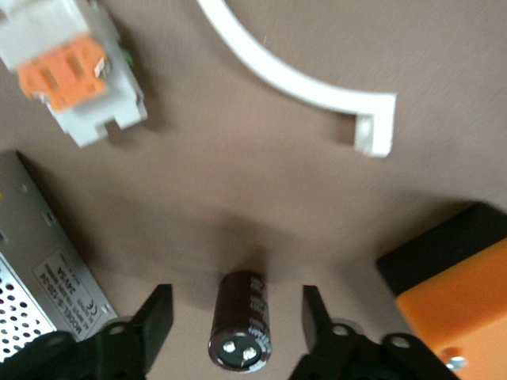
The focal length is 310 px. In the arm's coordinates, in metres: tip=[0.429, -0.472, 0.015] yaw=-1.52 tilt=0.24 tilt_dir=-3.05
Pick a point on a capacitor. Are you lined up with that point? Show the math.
Capacitor: at (241, 321)
Going straight down, the gripper lands at: (236, 309)
Error right in the picture ~ 0.004 m
Error up in the picture ~ 0.010 m (as if seen from straight overhead; perspective puts the point's pixel below the landing spot)
Picture right, in the arm's axes = (cos(yaw), sin(yaw)) = (cos(-1.52), sin(-1.52)) = (0.051, -0.999)
Picture up, in the arm's axes = (-sin(yaw), cos(yaw)) = (0.999, 0.051)
Move = error right * picture right + error up * picture up = 0.004 * (0.051, -0.999) + 0.010 * (0.999, 0.051) = (0.010, -0.003) m
New position = tip + move = (0.429, -0.472) + (0.010, -0.003) = (0.439, -0.475) m
Distance to move = sqrt(0.010**2 + (-0.003)**2) = 0.010 m
Lined up (within 0.02 m)? 0.010 < 0.02, so yes
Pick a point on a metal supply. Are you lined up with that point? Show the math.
Metal supply: at (40, 293)
Going straight down, the gripper lands at: (236, 309)
Error right in the picture ~ -0.089 m
Error up in the picture ~ 0.026 m
Picture right, in the arm's axes = (cos(yaw), sin(yaw)) = (cos(-1.52), sin(-1.52)) = (0.051, -0.999)
Picture up, in the arm's axes = (-sin(yaw), cos(yaw)) = (0.999, 0.051)
Move = error right * picture right + error up * picture up = -0.089 * (0.051, -0.999) + 0.026 * (0.999, 0.051) = (0.021, 0.090) m
New position = tip + move = (0.429, -0.472) + (0.021, 0.090) = (0.450, -0.382) m
Distance to move = sqrt(0.021**2 + 0.090**2) = 0.092 m
Lined up (within 0.02 m)? 0.092 >= 0.02, so no
